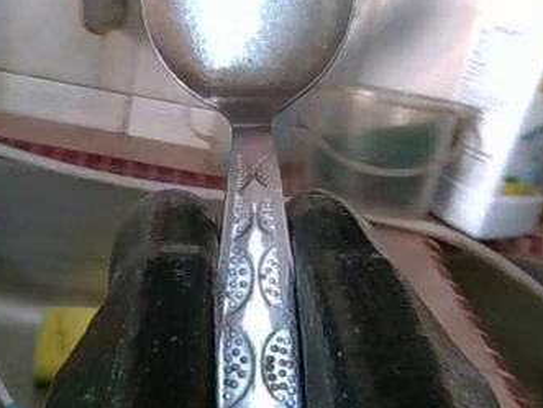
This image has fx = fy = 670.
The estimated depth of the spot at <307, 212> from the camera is 92 mm.
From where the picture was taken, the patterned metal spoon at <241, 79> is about 116 mm away.
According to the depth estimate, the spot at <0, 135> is 504 mm from the camera.
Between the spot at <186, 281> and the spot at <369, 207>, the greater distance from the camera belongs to the spot at <369, 207>.
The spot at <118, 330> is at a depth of 65 mm.
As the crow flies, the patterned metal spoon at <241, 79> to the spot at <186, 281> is 54 mm.
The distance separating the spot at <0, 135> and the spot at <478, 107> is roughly 367 mm.
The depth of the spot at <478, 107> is 504 mm.
